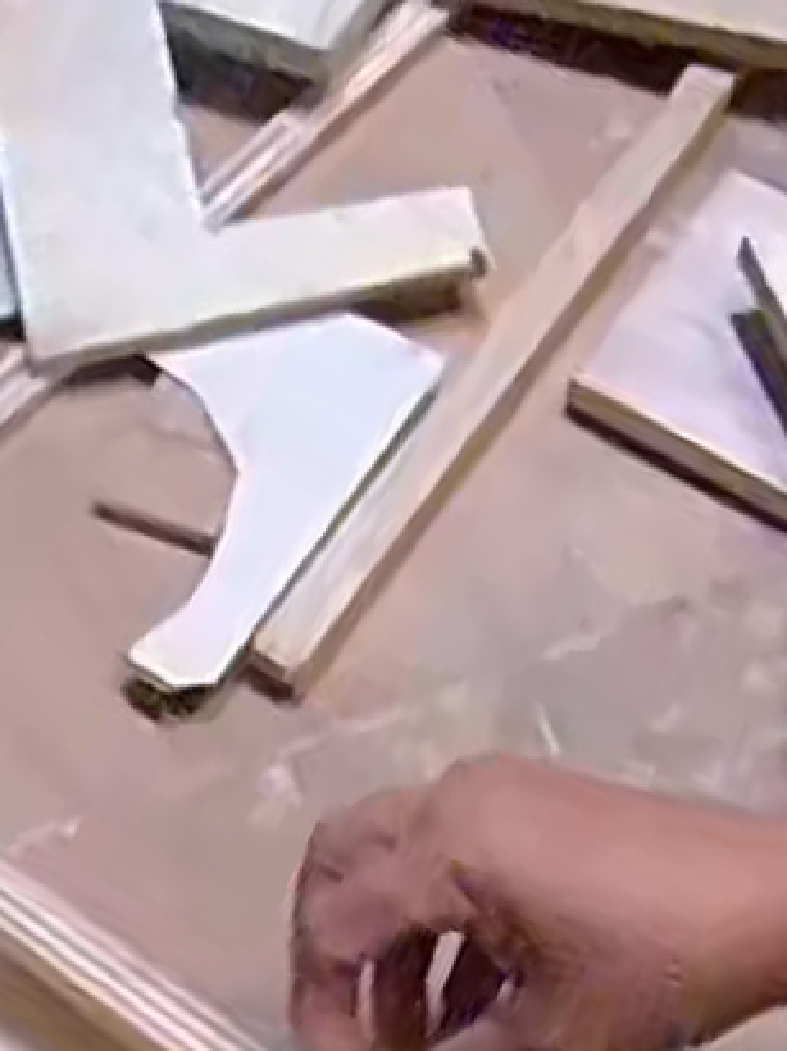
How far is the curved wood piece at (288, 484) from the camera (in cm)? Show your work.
Edge pixels: (386, 325), (137, 671)
Physical span ≈ 14.2 cm
Apparent span = √((386 - 137)² + (671 - 325)²) = 426 px
Focal length ≈ 1800 px
Depth = focal length × physical span / apparent span = 1800 × 14.2 / 426 = 60.0 cm
